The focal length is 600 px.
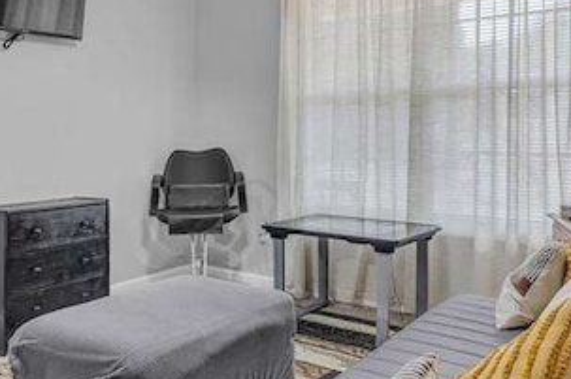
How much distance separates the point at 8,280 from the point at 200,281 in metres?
1.31

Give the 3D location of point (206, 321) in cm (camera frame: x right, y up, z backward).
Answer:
(-25, -41, -194)

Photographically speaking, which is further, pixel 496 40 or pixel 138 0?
pixel 138 0

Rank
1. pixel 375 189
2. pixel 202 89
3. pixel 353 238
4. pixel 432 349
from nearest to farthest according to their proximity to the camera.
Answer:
pixel 432 349 < pixel 353 238 < pixel 375 189 < pixel 202 89

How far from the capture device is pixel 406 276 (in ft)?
12.0

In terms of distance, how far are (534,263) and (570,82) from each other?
4.60ft

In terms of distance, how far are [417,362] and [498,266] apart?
2360 millimetres

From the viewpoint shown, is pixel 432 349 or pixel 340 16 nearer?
pixel 432 349

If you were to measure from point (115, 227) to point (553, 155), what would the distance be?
2739mm

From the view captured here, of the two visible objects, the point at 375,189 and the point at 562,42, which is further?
the point at 375,189

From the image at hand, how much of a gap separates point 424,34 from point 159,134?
2.02 metres

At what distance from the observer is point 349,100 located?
3811mm

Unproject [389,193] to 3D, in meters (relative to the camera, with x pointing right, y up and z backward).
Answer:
(0.64, -0.02, -3.70)

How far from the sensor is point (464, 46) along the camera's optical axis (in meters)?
3.34

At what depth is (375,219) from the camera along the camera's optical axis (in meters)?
3.68

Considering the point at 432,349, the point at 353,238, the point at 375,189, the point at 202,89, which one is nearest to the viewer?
the point at 432,349

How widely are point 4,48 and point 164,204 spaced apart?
1421mm

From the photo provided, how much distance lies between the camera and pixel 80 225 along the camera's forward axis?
11.3 feet

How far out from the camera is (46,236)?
3.25m

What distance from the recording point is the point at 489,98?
3.27 m

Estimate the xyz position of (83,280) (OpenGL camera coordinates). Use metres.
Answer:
(-1.14, -0.50, -3.49)

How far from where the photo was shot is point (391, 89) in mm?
3626

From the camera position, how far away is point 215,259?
4.58 metres
